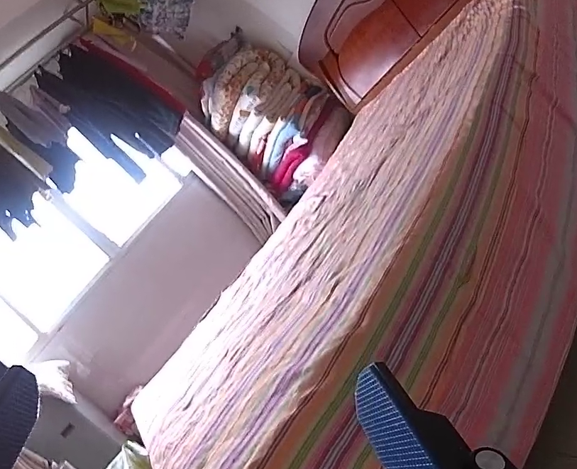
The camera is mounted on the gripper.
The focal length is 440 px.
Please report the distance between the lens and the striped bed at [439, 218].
It's 0.59 m away.

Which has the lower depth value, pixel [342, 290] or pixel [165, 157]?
Pixel [342, 290], I think.

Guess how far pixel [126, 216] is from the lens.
Somewhere near 2.97 m.

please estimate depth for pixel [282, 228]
Close to 1.76 m.

